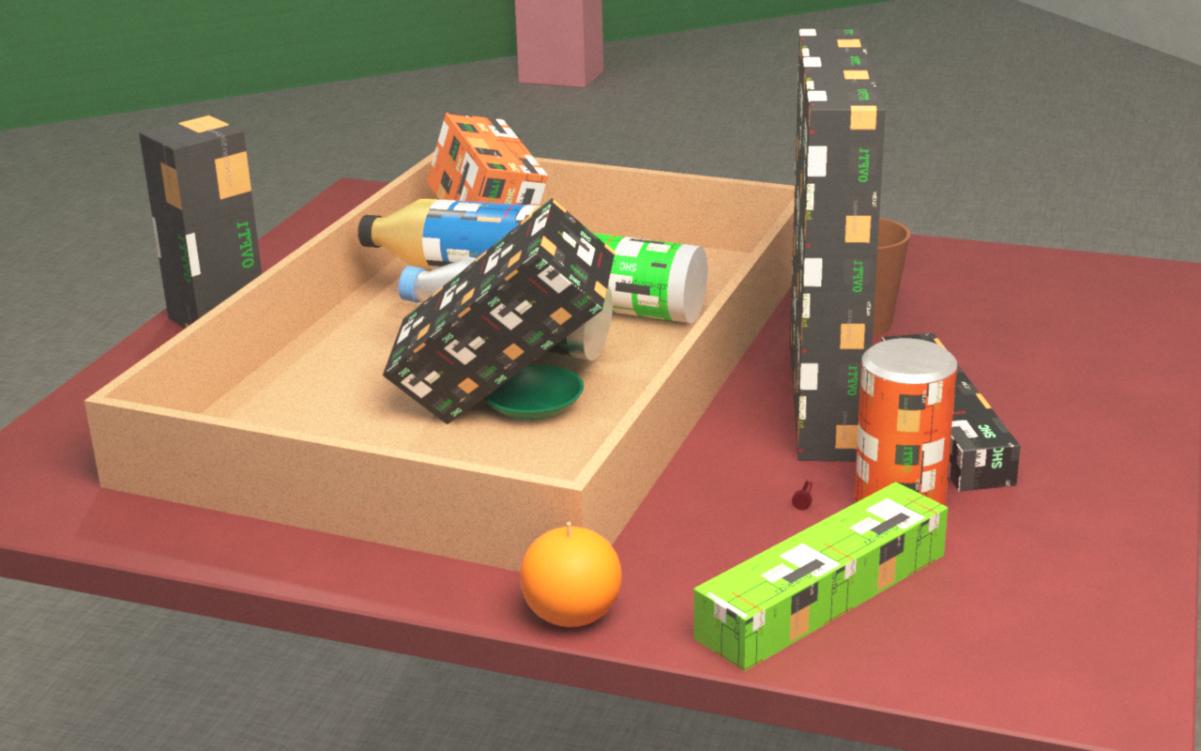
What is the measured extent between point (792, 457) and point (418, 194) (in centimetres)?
57.3

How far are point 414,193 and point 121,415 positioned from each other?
518mm

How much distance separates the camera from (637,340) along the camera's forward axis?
1.458 metres

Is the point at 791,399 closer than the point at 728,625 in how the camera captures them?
No

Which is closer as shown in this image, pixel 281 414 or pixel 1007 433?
pixel 1007 433

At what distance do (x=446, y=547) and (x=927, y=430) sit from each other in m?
0.347

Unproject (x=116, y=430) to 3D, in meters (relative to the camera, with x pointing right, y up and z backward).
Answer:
(-0.361, -0.041, -1.224)

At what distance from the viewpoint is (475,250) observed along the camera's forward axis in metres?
1.444

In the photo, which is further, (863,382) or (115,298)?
(115,298)

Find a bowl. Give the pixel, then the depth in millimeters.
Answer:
[537, 392], 1364 millimeters

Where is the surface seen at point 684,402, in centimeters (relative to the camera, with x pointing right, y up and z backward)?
(6.6, -2.1, -128.5)

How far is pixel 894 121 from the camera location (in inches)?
164.05

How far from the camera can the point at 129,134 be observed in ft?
13.848

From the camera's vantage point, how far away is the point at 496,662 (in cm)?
108.2

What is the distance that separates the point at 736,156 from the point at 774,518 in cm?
284.7

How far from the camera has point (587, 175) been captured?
1659 millimetres

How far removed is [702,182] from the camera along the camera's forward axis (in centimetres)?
161.6

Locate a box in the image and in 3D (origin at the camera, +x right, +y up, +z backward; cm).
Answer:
[817,574], at (14.0, -12.8, -105.6)

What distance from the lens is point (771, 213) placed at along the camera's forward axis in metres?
1.603
